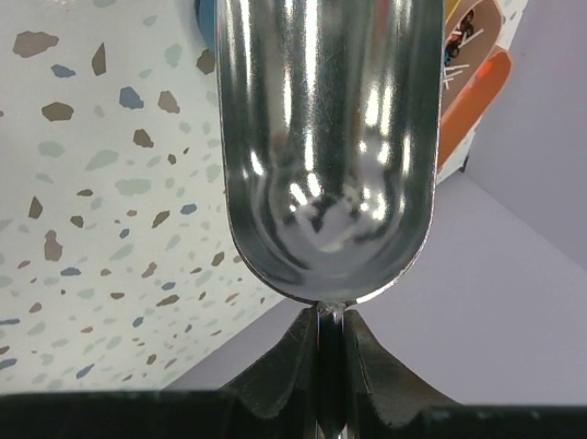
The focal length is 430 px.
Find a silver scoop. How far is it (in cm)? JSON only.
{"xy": [329, 74], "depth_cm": 11.7}
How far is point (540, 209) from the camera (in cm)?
75.3
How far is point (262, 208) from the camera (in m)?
0.12
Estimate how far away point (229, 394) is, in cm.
3.5
